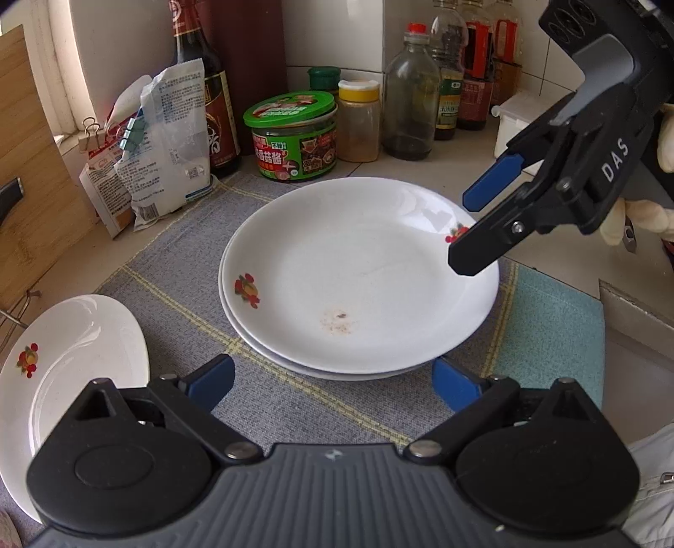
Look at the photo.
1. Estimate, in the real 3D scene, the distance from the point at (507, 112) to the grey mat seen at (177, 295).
43.2 cm
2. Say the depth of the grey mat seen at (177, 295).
23.4 cm
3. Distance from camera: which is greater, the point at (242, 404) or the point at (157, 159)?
the point at (157, 159)
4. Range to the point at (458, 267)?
13.7 cm
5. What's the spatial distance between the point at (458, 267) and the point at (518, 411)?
7.3 cm
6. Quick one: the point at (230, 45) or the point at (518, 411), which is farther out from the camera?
the point at (230, 45)
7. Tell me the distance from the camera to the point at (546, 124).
14.3 cm
